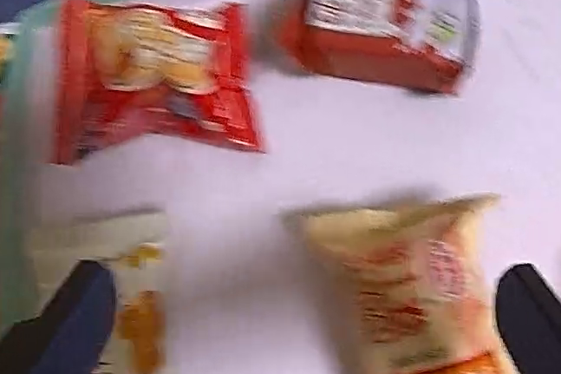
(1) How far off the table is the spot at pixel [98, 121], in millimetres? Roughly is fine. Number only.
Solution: 44
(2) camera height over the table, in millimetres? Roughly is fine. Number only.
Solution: 200
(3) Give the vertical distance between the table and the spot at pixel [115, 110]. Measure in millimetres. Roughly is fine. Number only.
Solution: 45
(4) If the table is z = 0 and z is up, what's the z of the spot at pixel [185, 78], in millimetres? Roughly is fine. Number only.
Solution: 45
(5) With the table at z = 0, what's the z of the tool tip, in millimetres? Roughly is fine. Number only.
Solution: 69
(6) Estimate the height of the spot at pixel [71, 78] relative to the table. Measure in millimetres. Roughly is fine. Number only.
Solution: 48
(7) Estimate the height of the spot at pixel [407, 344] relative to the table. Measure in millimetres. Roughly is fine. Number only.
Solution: 36
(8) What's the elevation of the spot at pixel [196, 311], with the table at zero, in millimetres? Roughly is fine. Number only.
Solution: 0
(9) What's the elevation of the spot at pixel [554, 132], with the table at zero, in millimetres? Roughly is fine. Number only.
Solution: 0
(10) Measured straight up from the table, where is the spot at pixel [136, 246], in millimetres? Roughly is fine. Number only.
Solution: 15
